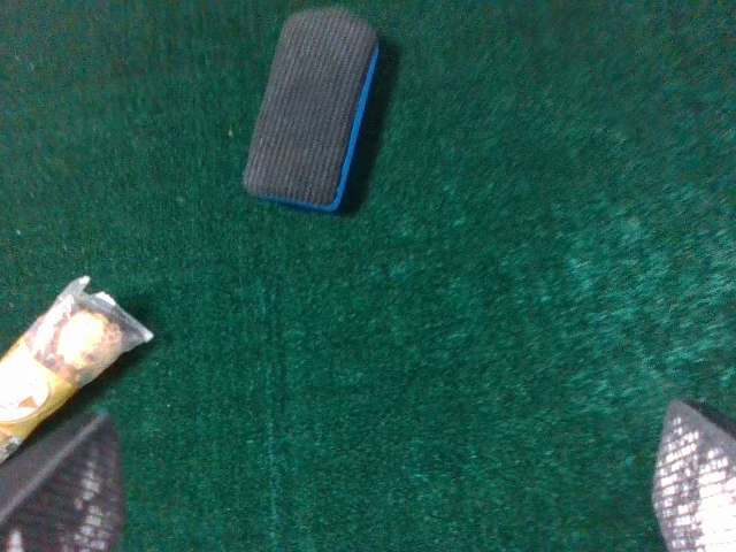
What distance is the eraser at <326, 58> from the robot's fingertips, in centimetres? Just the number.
32

